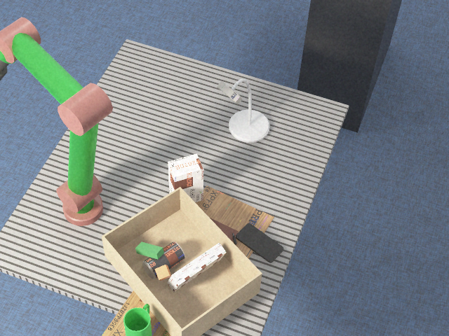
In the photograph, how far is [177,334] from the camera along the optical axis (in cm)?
231.2

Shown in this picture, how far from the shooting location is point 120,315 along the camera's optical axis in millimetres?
2409

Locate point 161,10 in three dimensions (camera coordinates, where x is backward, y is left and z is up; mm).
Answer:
(-4420, 347, 873)

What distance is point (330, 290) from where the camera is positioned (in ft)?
11.186

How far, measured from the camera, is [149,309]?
2.365 m

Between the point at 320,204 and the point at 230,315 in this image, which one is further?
the point at 320,204

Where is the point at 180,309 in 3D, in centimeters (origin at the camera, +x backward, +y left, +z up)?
(-242.4, 13.3, -42.8)

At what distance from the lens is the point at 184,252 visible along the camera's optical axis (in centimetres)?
248.5

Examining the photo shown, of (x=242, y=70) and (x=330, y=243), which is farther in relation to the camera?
(x=242, y=70)

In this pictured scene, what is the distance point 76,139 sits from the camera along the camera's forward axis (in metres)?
2.201

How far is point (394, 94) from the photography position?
409.6 centimetres

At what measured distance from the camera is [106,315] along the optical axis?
3.311 meters

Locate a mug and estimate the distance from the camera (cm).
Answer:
[137, 322], 237.0 cm

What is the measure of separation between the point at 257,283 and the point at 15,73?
222.4 centimetres

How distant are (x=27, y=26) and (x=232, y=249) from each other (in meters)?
0.916

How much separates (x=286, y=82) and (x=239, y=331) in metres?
1.982

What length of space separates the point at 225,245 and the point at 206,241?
0.362 feet

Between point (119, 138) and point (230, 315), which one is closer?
point (230, 315)

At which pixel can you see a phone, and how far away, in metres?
(259,242), 2.567 metres
